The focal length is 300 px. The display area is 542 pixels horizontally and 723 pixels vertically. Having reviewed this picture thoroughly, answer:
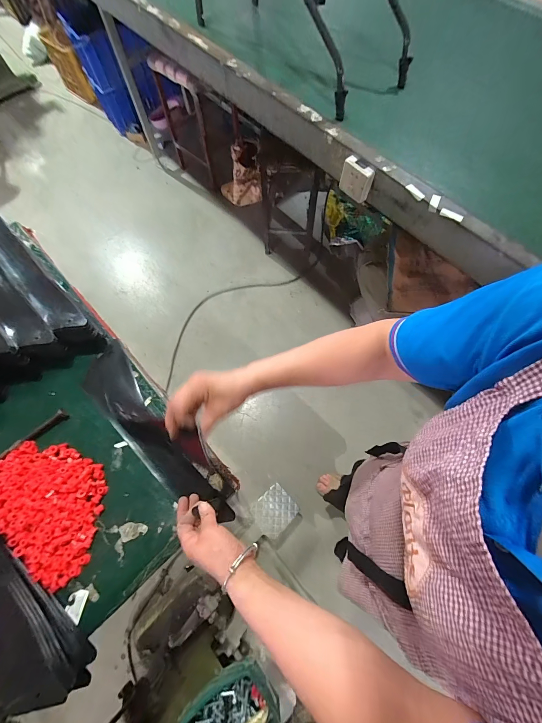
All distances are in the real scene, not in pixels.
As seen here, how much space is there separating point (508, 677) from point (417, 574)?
9.7 centimetres

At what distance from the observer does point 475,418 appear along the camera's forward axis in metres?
0.25

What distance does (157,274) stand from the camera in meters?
1.64

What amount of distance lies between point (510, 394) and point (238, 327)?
53.39 inches

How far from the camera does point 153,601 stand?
108.8 cm

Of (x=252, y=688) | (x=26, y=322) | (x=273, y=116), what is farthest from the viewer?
(x=273, y=116)

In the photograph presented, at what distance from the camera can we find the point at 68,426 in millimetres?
543

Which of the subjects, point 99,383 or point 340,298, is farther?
point 340,298

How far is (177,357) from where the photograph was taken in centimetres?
141.7

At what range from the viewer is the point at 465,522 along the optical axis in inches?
7.74

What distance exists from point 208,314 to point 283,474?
2.780 ft

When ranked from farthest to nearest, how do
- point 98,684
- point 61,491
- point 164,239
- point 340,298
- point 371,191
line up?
point 164,239, point 340,298, point 98,684, point 371,191, point 61,491

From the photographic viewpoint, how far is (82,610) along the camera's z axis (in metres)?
0.44

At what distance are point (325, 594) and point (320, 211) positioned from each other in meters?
1.92

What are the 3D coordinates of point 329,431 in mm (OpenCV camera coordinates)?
(266, 318, 1340)

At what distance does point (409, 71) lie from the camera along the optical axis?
0.91 metres

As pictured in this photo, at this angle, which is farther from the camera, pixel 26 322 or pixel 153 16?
pixel 153 16

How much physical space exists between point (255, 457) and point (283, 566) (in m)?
0.41

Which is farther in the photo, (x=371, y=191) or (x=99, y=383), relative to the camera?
(x=371, y=191)

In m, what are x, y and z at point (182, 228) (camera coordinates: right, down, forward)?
(-0.526, -0.794, 1.764)

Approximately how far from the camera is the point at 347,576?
595mm

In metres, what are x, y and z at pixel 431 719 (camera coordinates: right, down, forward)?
(0.130, 0.290, 0.240)

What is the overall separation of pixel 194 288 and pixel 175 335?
0.927ft
